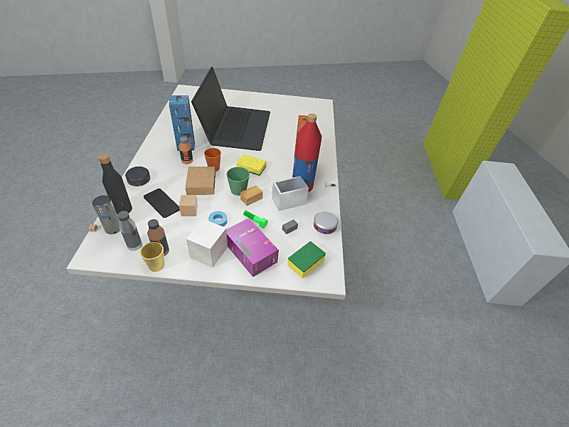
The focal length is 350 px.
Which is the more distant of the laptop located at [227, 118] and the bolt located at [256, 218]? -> the laptop
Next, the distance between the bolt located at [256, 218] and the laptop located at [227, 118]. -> 2.2 ft
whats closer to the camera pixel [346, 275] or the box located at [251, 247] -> the box located at [251, 247]
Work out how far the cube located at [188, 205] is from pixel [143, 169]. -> 1.0 ft
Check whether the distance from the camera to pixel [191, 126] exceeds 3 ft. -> yes
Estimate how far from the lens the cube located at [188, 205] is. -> 3.9 ft
